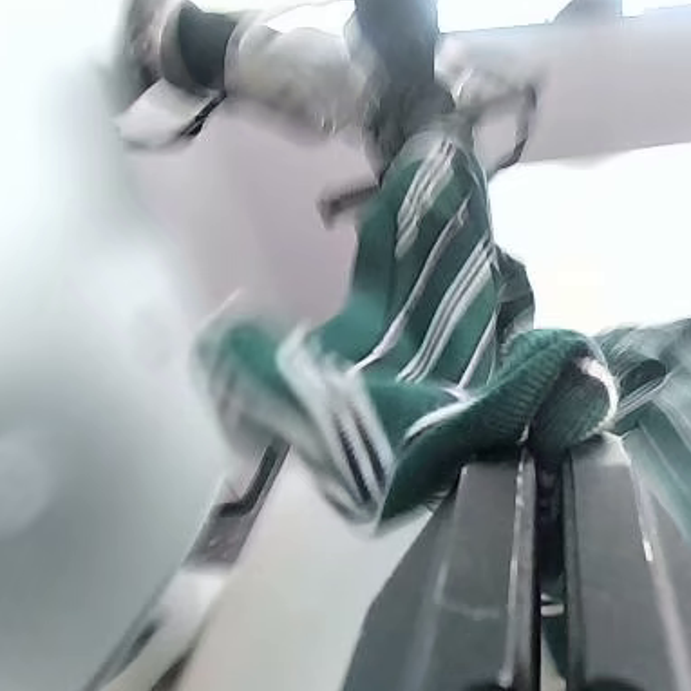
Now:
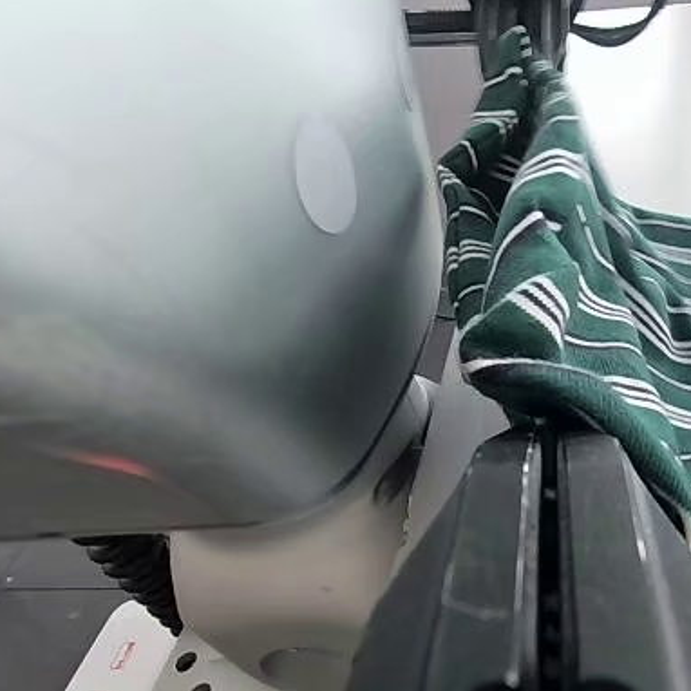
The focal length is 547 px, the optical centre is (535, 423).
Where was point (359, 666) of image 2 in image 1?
on the gripper
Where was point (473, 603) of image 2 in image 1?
on the gripper
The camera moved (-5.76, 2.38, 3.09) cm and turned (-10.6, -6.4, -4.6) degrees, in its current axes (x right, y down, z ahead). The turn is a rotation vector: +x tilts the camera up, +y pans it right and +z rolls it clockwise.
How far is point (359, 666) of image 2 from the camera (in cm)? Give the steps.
Match in image 1: it moves with the camera, so can't triangulate
Depth ~ 6.0 cm
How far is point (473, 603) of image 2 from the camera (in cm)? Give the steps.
Match in image 1: it moves with the camera, so can't triangulate
Depth ~ 6.2 cm
